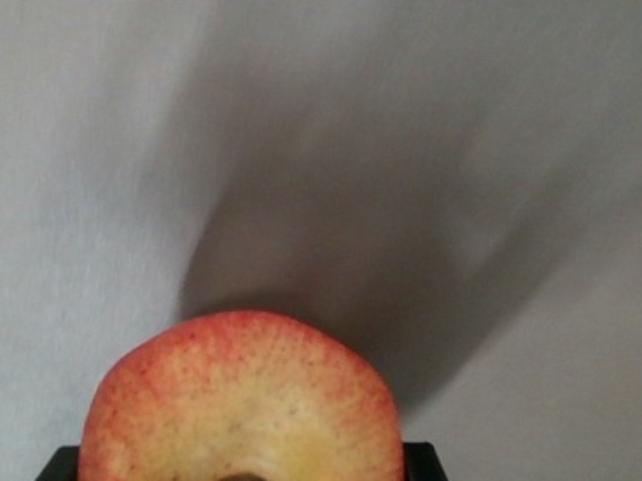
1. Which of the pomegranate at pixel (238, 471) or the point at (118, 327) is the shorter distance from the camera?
the pomegranate at pixel (238, 471)
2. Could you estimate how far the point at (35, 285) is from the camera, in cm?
about 17.9cm
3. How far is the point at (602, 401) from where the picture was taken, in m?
about 0.184m
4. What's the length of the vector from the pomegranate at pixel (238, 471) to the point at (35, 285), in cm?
about 9.1cm
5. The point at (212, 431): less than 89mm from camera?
no
